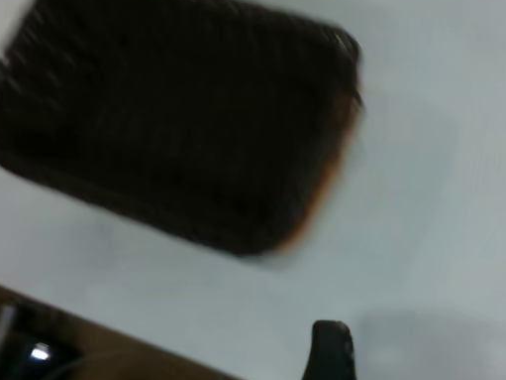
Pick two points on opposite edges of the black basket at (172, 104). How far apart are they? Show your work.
Actual size: about 31.4 cm
Edges: (9, 41), (337, 160)
Apparent size = sqrt((337 - 9)^2 + (160 - 41)^2) = 349 px
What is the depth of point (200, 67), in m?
0.608
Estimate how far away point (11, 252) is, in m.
0.622
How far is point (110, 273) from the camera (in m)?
0.604
